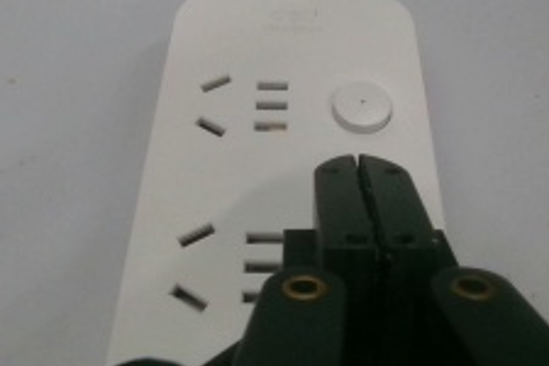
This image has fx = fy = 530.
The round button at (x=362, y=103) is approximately 0.6 inches in width.
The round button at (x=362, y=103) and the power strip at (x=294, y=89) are 0.7 inches apart.
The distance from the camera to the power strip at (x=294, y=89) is 5.3 inches.
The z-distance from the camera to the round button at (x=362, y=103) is 5.1 inches.
